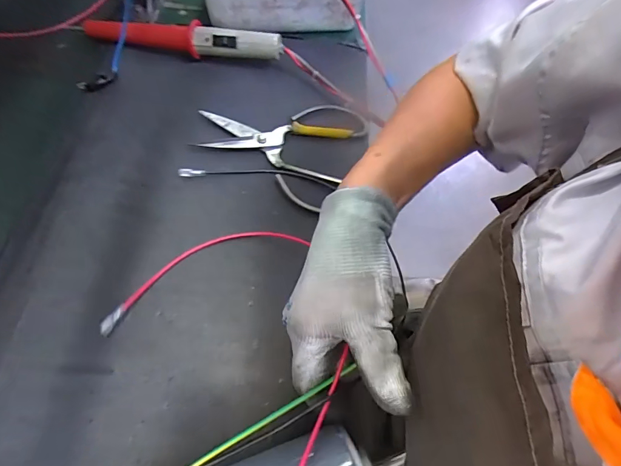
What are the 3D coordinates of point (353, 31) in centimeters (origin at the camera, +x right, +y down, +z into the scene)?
(6.2, -29.3, 56.7)

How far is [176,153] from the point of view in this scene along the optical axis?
1.392ft

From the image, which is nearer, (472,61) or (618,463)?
(618,463)

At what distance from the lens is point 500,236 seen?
0.193 m

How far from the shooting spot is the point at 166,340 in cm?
32.6

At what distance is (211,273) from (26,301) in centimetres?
15.3

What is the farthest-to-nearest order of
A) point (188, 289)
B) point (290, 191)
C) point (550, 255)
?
1. point (290, 191)
2. point (188, 289)
3. point (550, 255)

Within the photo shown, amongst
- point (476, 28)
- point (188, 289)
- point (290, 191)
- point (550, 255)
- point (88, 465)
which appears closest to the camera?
point (550, 255)

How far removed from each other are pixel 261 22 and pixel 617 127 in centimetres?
48.4

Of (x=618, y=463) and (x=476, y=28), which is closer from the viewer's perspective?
(x=618, y=463)

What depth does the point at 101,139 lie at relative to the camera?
428 mm

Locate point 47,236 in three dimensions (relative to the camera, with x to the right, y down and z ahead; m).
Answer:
(-0.247, 0.003, 0.365)

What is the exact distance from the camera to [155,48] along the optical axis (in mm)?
514

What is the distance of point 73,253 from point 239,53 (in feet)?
1.001

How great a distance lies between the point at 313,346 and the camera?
23.5 cm

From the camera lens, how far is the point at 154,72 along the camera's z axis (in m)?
0.501

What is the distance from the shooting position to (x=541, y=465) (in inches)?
5.82

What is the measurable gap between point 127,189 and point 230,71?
20.5 centimetres

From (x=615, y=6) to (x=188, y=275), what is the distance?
339mm

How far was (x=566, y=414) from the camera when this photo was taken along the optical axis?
0.170 meters

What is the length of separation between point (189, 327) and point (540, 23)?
1.126 feet

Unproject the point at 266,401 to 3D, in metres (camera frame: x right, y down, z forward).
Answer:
(-0.035, 0.134, 0.308)

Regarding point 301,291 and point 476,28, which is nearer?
point 301,291
